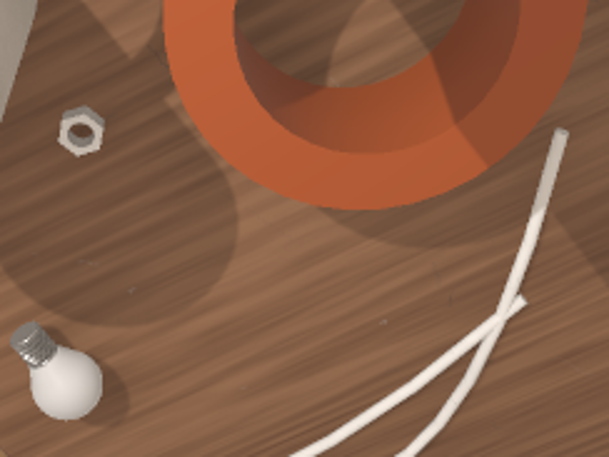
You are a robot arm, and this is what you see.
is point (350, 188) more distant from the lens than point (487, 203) No.
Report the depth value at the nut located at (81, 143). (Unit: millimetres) 326 mm.
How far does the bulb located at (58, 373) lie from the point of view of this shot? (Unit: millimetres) 352 mm.
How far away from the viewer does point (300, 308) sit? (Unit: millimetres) 374 mm.
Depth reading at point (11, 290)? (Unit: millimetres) 356 mm.
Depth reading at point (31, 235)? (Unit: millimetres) 346 mm.
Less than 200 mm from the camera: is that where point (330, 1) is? No.
